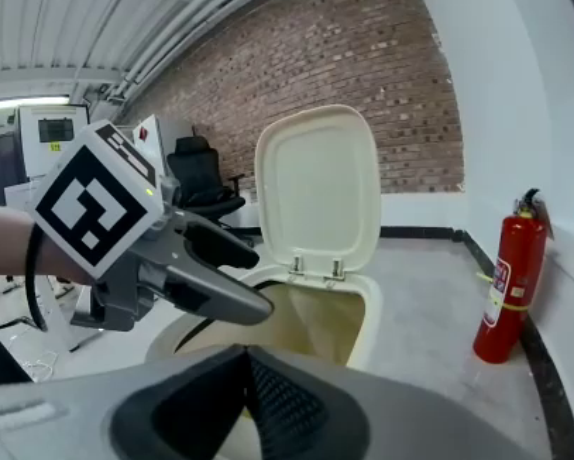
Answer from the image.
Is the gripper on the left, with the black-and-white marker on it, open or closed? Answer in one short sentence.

It is open, with a gap between its two fingers.

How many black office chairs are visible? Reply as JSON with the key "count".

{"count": 1}

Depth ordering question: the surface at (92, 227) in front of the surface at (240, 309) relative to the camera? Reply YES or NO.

YES

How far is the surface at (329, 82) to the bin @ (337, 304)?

about 1921mm

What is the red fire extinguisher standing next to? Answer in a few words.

The white wall

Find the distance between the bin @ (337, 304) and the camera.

about 308mm

